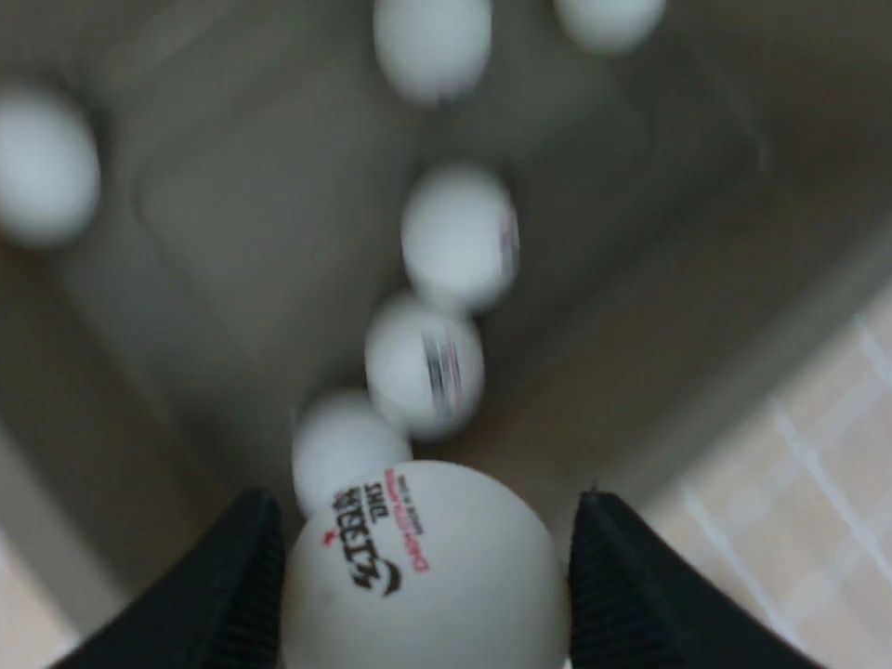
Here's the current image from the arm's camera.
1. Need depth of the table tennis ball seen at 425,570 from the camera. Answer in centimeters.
Its depth is about 9.6 cm.
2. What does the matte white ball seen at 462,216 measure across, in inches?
Around 1.6 in across.
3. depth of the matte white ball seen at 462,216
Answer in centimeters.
27.6 cm or so.
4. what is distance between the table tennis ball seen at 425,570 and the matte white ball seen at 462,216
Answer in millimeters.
Best guess: 193 mm.
